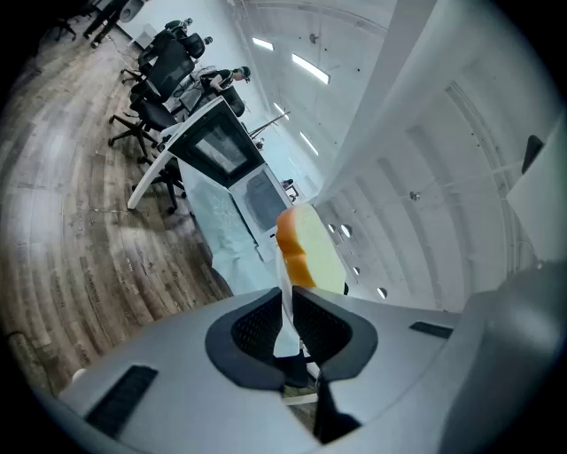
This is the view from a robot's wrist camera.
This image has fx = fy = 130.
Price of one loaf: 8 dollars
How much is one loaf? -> One loaf costs 8 dollars.
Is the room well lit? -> Yes, the room looks bright, with ceiling lights on and dark corners only around the lens edge.
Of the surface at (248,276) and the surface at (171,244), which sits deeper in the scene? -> The surface at (171,244)
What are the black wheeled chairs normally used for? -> They are normally used for sitting at a desk while working.
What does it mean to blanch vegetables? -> Boil briefly, then cool in ice water
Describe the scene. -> A gripper with black fingers holds what looks like a slice of bread in a large, white-walled room. The view is tilted, with a wood-look floor, office chairs and a few people on one side. Bright strip lights run along the high ceiling.
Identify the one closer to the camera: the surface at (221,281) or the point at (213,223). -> The point at (213,223)
